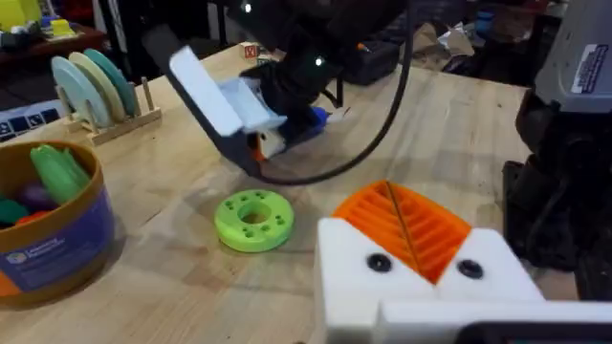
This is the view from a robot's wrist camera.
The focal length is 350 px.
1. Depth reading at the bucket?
27.8cm
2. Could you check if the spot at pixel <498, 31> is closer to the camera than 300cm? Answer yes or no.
Yes
